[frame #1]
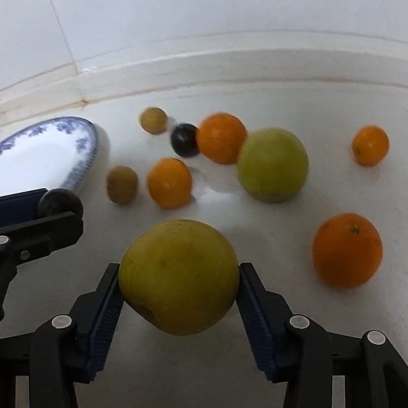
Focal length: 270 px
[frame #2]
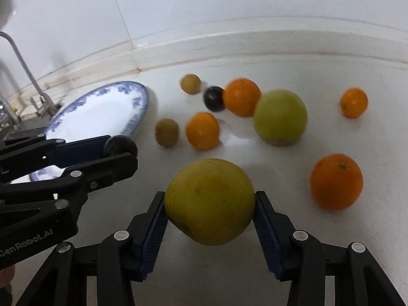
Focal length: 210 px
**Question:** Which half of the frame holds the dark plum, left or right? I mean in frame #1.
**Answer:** left

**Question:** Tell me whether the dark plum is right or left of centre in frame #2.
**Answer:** left

